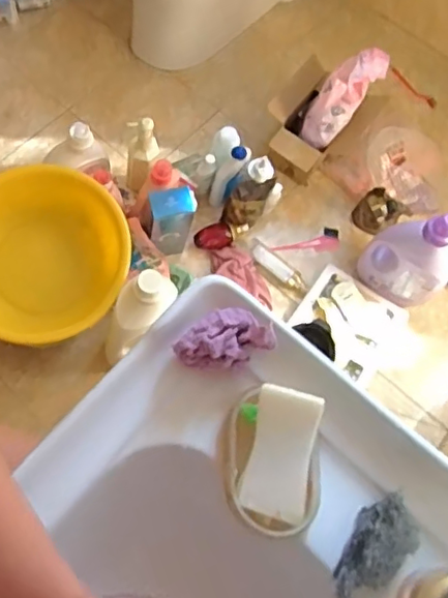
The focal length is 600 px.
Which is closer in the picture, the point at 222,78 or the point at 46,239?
the point at 46,239

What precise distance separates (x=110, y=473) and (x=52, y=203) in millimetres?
766

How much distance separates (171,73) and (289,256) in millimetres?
628

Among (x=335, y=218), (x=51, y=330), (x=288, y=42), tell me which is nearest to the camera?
(x=51, y=330)

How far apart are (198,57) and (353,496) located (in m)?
1.465

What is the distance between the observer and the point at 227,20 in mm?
1656

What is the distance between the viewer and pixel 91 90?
161.3 cm

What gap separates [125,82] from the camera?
1608 millimetres

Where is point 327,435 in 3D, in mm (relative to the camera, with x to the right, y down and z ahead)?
(96, 128, 649)

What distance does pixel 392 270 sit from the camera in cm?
138.3

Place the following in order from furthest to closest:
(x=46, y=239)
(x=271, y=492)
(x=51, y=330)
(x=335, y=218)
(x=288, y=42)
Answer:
(x=288, y=42)
(x=335, y=218)
(x=46, y=239)
(x=51, y=330)
(x=271, y=492)

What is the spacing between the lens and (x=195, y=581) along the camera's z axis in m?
0.636

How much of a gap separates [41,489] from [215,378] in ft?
0.649

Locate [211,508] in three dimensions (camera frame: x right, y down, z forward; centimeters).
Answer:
(-1.7, 19.6, 62.9)

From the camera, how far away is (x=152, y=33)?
1614 mm

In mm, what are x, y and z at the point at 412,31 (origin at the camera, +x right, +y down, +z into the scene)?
(558, -802, 1776)

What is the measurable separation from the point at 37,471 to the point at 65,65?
1.389 m

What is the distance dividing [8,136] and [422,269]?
105.7 cm

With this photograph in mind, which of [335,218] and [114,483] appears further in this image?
[335,218]

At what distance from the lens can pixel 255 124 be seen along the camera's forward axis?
160.7 cm

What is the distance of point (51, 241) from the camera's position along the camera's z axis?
127.2cm

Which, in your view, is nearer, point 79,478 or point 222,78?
point 79,478

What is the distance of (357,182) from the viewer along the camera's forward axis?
1.564 metres
